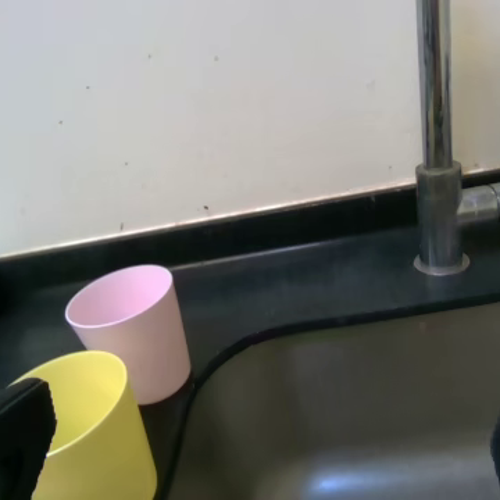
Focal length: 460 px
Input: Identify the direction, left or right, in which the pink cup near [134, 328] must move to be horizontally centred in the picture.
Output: right
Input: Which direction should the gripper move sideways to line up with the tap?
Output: right
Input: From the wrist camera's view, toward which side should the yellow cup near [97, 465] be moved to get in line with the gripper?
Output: right
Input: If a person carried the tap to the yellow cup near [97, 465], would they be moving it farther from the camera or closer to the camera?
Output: closer
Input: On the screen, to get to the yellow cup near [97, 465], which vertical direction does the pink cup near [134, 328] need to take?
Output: down
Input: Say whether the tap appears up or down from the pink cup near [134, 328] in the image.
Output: up
